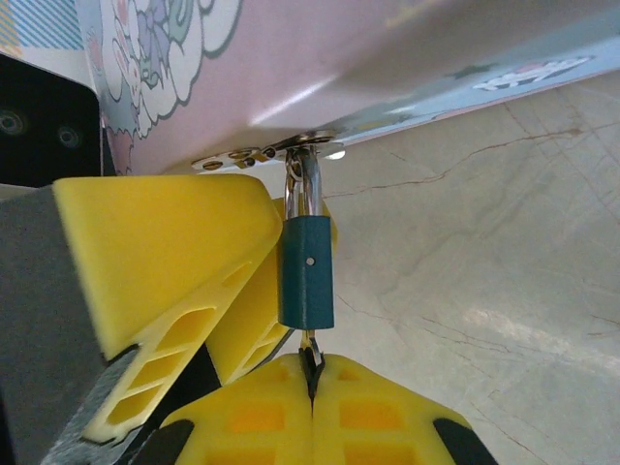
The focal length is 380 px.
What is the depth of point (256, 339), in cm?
11.0
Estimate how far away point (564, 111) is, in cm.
8.7
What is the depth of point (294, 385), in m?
0.076
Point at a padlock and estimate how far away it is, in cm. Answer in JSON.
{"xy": [306, 275], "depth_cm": 8.0}
